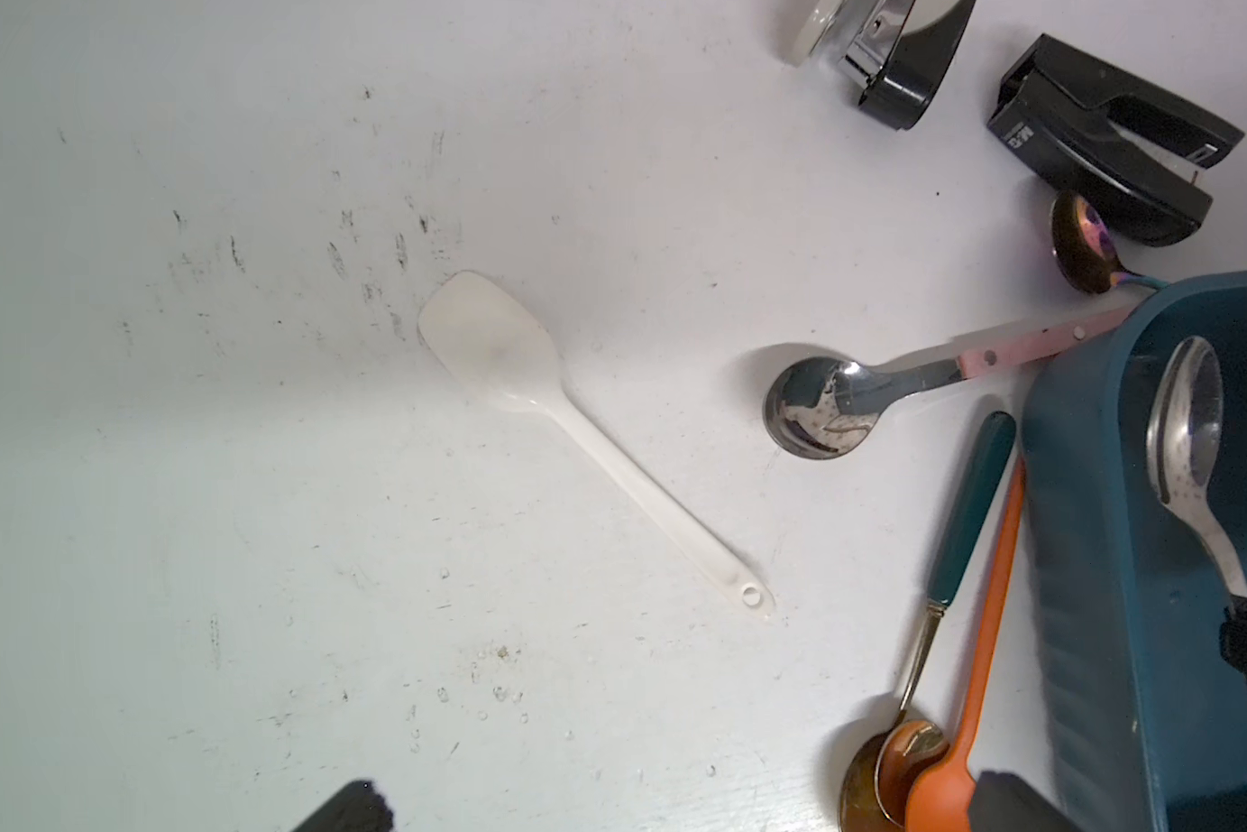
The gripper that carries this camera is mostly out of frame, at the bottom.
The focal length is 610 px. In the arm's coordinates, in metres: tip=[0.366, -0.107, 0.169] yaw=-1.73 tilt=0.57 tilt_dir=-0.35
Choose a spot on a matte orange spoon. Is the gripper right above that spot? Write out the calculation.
Matte orange spoon: at (954, 771)
Going straight down, the gripper lands at: (642, 628)
Error right in the image: about 0.133 m
Error up in the image: about -0.058 m
Image right, in the arm's axes = (cos(yaw), sin(yaw)) = (cos(-1.73), sin(-1.73)) = (-0.159, -0.987)
Image up, in the arm's axes = (-sin(yaw), cos(yaw)) = (0.987, -0.159)
Move = error right * image right + error up * image up = 0.133 * (-0.159, -0.987) + (-0.058) * (0.987, -0.159) = (-0.078, -0.122) m
Goal = tip + move = (0.366, -0.107) + (-0.078, -0.122) = (0.288, -0.229) m
Distance to move = sqrt((-0.078)^2 + (-0.122)^2) = 0.145 m
Lined up (within 0.02 m)? 0.145 >= 0.02, so no
